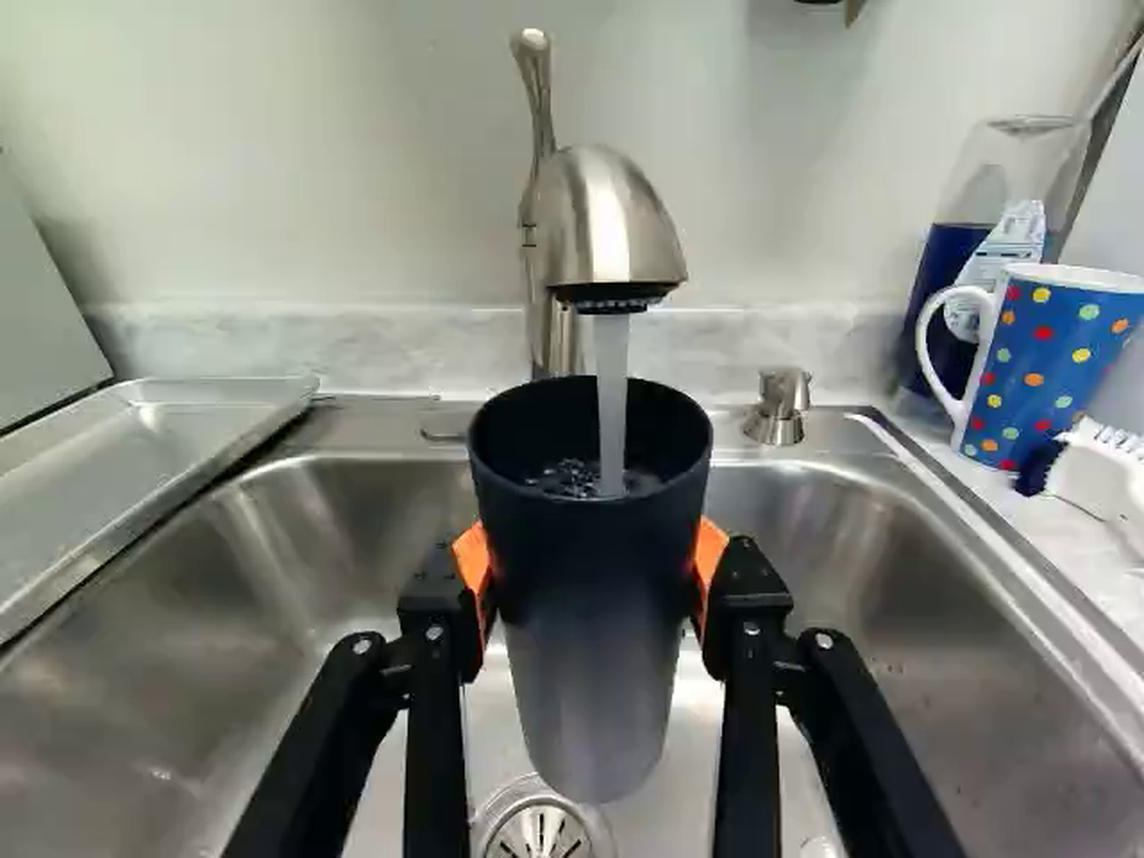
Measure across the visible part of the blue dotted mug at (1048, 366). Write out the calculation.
Actual span ≈ 12.0 cm
Endpoints: (1010, 264), (1070, 423)
Span in the image = √((1070 - 1010)² + (423 - 264)²) = 170 px
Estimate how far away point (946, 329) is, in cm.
35.1
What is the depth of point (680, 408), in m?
0.14
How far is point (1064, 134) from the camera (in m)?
0.32
